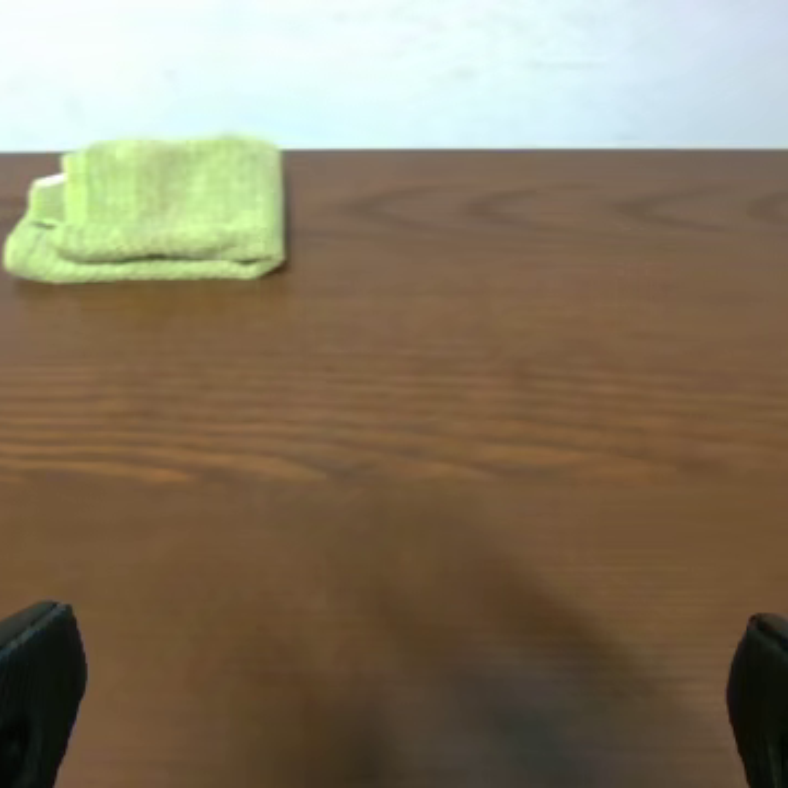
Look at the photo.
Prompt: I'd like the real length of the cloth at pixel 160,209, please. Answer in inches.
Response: 6 inches

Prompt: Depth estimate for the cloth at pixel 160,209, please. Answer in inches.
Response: 18 inches

